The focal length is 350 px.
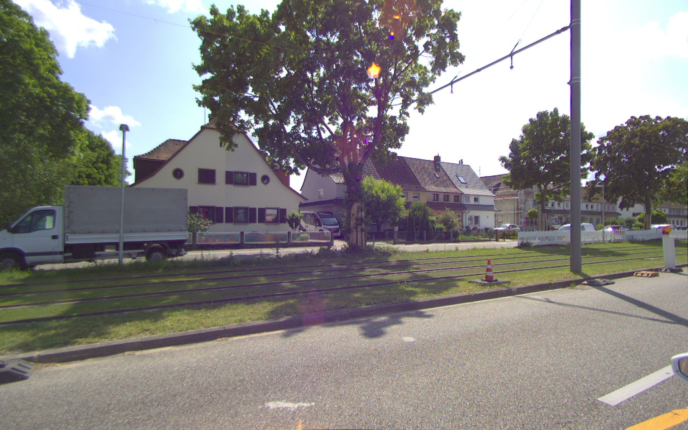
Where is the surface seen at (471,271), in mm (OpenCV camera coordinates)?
(3810, 1578, 10817)

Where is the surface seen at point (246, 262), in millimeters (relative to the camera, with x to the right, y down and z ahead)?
(-3652, 1558, 12855)

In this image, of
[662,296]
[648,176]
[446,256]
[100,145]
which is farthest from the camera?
[100,145]

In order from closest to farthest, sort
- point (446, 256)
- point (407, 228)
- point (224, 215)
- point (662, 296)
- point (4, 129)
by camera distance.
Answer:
point (662, 296) < point (4, 129) < point (446, 256) < point (224, 215) < point (407, 228)

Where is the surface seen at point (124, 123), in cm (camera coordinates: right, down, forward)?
(-736, -302, 1172)

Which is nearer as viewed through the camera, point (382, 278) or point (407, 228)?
point (382, 278)

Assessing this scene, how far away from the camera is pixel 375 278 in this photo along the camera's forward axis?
9.68 metres

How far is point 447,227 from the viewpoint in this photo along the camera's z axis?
3204 cm

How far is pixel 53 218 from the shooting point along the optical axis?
11627mm

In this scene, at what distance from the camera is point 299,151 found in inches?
671

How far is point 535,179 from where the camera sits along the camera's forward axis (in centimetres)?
2703

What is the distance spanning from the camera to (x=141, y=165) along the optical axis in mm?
26288

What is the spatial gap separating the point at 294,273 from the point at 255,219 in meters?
19.3

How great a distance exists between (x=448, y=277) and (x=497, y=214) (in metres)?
51.0

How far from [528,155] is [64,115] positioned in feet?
85.4

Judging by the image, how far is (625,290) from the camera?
8.07 m

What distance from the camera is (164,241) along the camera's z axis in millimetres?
13159

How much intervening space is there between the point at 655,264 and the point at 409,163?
35.9 meters

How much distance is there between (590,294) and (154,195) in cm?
1374

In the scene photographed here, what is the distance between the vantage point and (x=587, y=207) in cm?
6470

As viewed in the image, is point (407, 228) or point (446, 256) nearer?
point (446, 256)

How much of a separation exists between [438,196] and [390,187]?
42.6 ft

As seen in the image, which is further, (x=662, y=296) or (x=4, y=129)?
(x=4, y=129)
